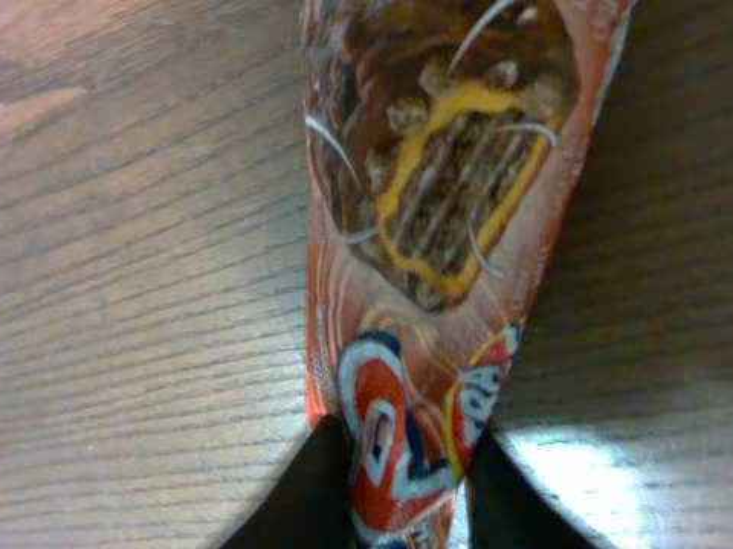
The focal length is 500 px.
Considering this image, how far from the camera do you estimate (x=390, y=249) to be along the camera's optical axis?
0.07m

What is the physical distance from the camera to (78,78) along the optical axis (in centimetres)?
10.1

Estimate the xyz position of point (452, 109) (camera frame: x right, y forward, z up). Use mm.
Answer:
(11, 64, 22)

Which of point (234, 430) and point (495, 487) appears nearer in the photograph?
point (495, 487)

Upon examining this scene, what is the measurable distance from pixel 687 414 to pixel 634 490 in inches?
0.76

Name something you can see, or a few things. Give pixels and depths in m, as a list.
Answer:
- brown table (72,307): 0.121 m

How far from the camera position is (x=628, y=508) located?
95 mm

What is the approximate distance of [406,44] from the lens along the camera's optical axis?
0.06 m

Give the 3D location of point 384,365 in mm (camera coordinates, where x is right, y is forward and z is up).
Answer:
(3, 73, -13)

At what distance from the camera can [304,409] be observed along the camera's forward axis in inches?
4.32

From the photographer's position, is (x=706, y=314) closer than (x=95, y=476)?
Yes

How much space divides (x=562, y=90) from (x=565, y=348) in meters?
0.05

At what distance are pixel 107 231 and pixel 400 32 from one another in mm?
80

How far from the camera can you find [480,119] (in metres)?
0.06

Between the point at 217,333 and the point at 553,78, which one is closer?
the point at 553,78

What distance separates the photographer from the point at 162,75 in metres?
0.10

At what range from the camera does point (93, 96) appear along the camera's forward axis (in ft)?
0.33

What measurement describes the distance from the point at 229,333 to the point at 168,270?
19mm
